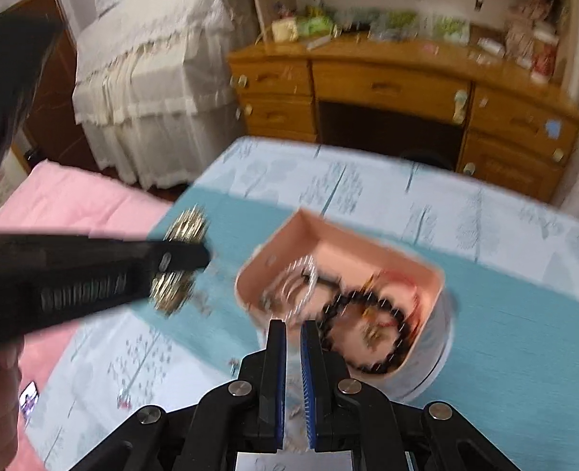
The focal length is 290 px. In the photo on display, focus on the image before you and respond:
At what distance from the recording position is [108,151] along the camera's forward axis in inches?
69.22

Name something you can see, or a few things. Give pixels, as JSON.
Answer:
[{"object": "lace-draped bed", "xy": [153, 72]}]

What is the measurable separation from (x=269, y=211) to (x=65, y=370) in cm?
38.3

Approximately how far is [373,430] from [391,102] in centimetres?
91.0

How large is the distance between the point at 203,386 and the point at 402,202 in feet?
1.127

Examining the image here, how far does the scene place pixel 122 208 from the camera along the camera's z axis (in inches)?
28.74

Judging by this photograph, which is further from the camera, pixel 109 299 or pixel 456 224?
pixel 456 224

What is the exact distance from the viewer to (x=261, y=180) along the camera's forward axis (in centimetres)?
47.1

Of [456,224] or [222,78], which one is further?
[222,78]

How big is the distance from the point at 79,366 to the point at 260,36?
4.325 ft

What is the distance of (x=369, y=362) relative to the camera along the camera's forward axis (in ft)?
0.830

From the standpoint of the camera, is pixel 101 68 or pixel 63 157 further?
pixel 63 157

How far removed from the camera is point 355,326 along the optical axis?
0.280 meters

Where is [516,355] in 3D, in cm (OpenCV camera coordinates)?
(24.1, 12.1, 21.9)

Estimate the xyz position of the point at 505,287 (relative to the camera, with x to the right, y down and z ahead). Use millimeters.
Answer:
(257, 56, 274)

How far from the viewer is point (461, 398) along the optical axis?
0.210m

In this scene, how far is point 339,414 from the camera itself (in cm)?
6.9

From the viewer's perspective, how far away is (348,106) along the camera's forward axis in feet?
2.905
